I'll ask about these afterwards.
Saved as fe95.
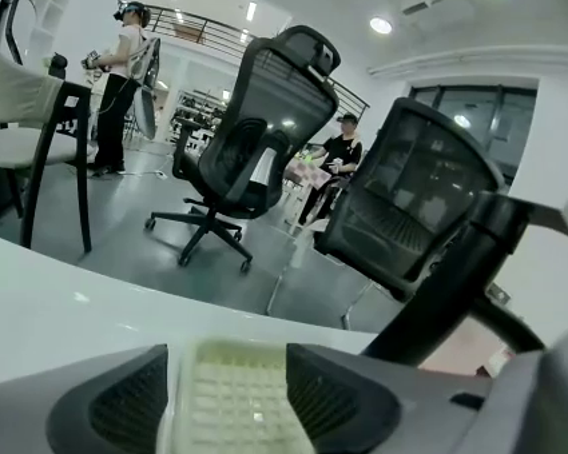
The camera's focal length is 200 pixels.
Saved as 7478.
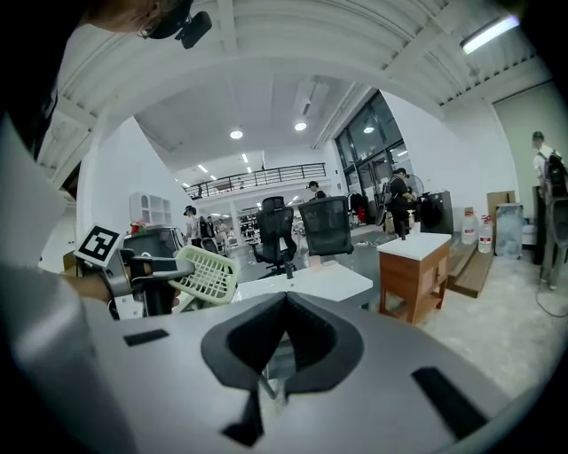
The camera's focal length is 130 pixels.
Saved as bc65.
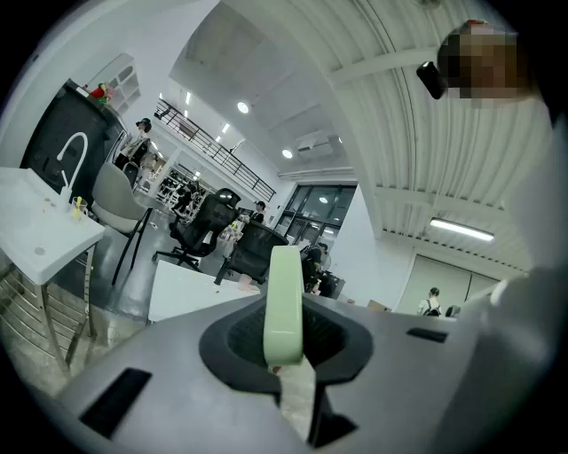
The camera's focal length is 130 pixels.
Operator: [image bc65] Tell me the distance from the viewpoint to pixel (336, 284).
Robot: 292.8 centimetres from the camera.
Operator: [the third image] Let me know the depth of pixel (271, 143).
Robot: About 650.9 centimetres.
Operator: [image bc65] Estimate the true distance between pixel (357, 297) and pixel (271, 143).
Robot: Roughly 765.8 centimetres.
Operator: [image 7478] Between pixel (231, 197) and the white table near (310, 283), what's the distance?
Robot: About 626.2 centimetres.
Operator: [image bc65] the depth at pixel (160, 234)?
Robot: Maybe 194.0 centimetres.
